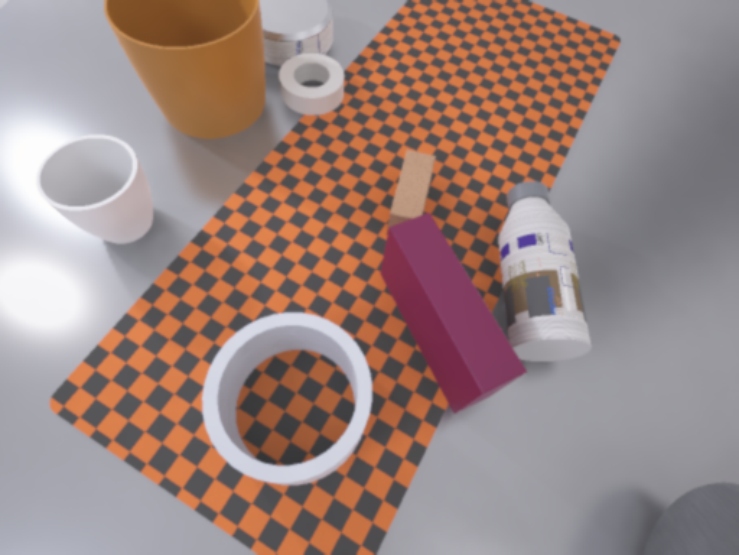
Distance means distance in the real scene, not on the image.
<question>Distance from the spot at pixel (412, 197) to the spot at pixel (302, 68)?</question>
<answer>17.6 cm.</answer>
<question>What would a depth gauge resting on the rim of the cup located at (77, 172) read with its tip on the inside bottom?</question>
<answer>5.1 cm.</answer>
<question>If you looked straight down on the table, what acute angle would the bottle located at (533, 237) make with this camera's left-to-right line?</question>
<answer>88°.</answer>
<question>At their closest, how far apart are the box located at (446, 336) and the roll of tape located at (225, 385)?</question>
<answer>4.5 cm.</answer>
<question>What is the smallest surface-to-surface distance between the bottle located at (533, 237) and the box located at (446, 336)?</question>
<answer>2.0 cm.</answer>
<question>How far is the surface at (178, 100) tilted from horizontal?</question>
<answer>84°.</answer>
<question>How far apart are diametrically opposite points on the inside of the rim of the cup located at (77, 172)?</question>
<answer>5.6 cm.</answer>
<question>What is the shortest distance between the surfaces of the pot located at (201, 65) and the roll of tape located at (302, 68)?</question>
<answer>1.2 cm.</answer>
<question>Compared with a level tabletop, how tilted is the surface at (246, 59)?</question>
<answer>86°.</answer>
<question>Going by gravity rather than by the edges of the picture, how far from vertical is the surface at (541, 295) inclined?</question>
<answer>65°.</answer>
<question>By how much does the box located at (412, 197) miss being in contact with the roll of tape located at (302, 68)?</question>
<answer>9.2 cm.</answer>
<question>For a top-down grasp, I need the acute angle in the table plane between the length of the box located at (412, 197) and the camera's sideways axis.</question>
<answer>77°.</answer>
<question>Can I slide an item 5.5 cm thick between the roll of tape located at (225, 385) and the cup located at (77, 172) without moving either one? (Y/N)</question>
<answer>Y.</answer>
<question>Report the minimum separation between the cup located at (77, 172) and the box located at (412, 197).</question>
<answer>17.0 cm.</answer>
